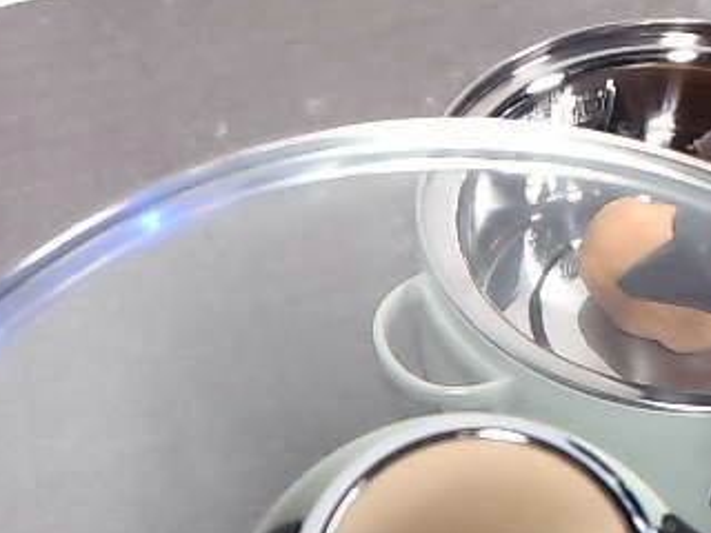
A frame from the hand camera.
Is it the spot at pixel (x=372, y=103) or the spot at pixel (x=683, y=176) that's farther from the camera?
the spot at pixel (x=372, y=103)
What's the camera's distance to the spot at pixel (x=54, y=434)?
22.4 in
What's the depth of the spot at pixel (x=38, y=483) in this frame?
21.7 in
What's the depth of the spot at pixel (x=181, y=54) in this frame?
30.7 in
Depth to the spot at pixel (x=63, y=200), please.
27.3 in
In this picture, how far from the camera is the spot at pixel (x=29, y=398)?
23.2 in
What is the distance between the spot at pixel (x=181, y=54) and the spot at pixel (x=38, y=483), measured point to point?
14.0 in
